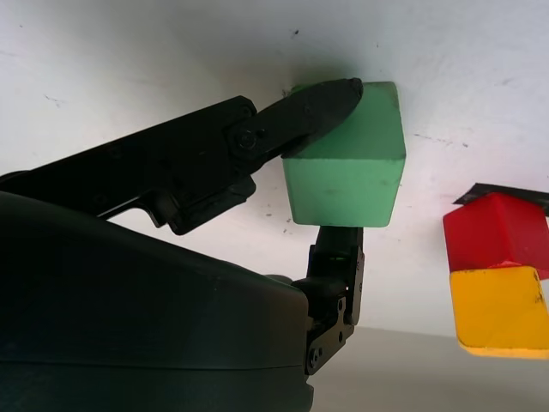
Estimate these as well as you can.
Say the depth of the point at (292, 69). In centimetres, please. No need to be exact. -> 15 cm
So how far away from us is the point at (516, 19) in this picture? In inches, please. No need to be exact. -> 5 in
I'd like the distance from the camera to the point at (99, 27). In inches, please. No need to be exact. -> 6 in
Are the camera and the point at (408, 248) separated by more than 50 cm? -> no
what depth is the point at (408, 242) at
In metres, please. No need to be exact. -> 0.31 m
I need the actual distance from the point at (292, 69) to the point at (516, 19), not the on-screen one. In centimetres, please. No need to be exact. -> 9 cm
